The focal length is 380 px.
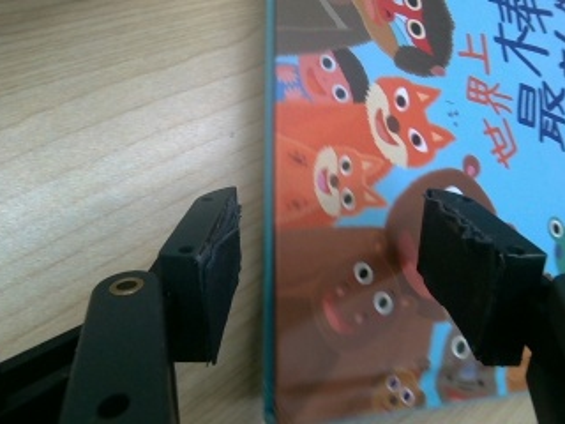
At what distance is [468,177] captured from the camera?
0.460 ft

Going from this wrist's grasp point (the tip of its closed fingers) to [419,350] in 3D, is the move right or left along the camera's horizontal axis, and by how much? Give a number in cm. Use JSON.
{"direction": "right", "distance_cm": 2.7}

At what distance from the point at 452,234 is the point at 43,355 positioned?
8.0cm

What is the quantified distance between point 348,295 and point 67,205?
0.254 ft

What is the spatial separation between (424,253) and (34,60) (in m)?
0.115

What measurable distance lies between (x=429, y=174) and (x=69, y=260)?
113mm

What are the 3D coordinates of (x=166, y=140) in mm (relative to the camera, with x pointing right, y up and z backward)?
(-33, 21, -111)

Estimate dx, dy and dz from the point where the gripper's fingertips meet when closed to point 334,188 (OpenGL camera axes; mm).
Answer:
(2, 9, 0)

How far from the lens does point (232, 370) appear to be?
0.347ft

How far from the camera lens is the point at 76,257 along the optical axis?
0.098 m

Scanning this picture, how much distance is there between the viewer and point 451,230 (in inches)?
3.32

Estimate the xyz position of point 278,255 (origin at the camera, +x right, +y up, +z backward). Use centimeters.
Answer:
(-0.1, -1.1, -10.1)

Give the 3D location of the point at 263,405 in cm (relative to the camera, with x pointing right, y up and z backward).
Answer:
(-0.5, -5.4, -10.7)

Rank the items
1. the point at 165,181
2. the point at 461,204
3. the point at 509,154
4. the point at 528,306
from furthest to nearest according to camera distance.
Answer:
the point at 509,154, the point at 165,181, the point at 461,204, the point at 528,306

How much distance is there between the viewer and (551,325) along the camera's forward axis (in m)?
0.062

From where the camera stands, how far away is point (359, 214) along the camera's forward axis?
0.113m

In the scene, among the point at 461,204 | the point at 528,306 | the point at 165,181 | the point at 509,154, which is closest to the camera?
the point at 528,306

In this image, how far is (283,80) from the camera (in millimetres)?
125

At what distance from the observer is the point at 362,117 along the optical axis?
4.85 inches

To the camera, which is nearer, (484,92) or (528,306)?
(528,306)

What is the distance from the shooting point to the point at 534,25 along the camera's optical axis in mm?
174

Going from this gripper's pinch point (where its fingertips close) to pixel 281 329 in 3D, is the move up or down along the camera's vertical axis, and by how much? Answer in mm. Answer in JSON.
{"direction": "down", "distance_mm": 30}

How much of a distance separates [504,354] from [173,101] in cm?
10.5

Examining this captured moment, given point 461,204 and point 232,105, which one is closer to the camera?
point 461,204

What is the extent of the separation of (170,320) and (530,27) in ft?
0.657

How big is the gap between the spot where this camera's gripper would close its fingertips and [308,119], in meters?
0.030

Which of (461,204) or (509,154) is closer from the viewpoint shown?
(461,204)
